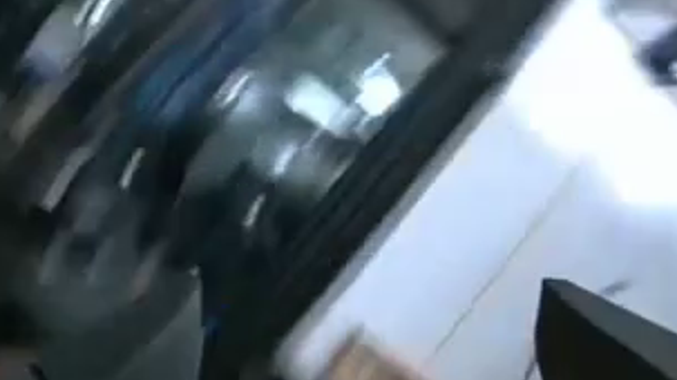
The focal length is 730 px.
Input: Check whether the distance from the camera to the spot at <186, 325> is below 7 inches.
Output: yep
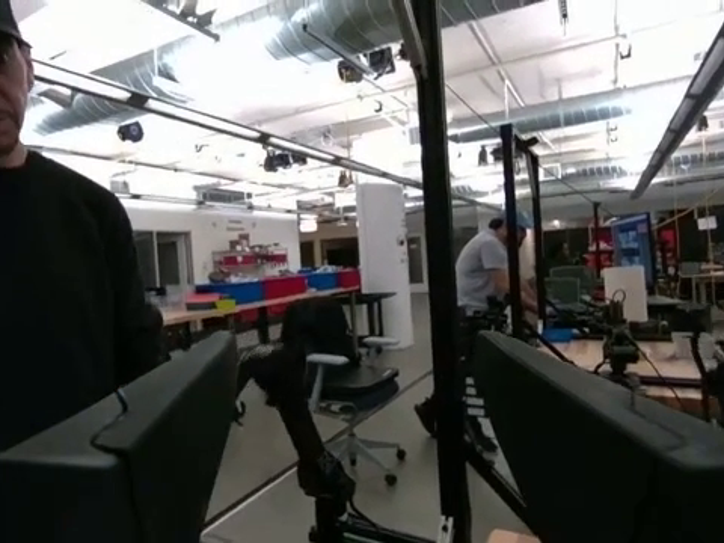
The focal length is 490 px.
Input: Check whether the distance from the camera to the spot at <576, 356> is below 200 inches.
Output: yep
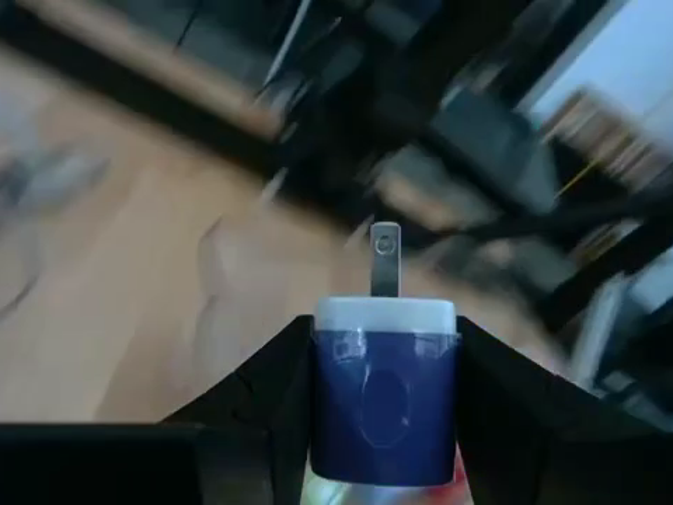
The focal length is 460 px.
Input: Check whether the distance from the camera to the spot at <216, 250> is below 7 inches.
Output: nope
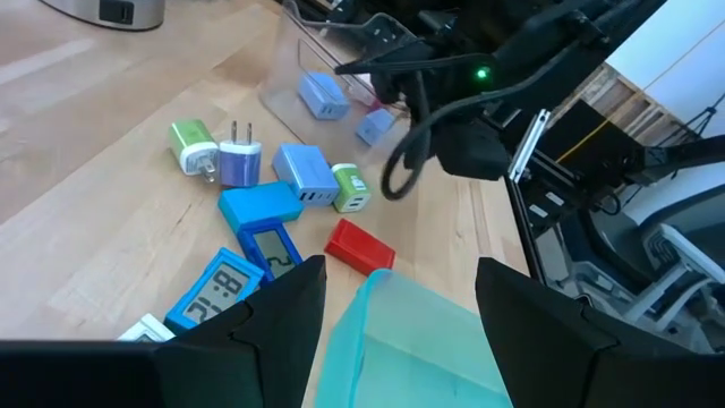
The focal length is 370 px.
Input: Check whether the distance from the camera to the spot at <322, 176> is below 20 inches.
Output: yep
